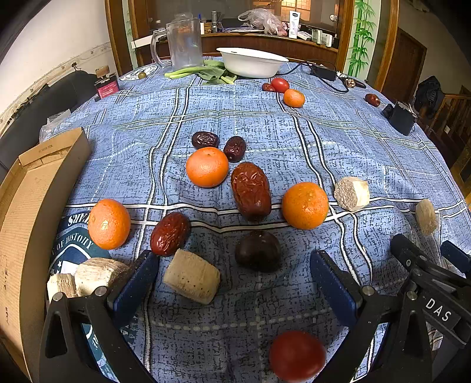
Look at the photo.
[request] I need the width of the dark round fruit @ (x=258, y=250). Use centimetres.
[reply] Close to 3 centimetres.
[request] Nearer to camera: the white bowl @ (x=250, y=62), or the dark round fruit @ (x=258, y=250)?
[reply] The dark round fruit is closer to the camera.
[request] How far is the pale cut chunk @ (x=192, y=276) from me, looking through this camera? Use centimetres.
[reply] That's 8 centimetres.
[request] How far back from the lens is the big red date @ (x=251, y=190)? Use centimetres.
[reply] The depth is 12 centimetres.
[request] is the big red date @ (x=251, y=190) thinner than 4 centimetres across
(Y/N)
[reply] Y
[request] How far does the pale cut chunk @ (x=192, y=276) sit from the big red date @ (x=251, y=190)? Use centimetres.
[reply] My estimate is 7 centimetres.
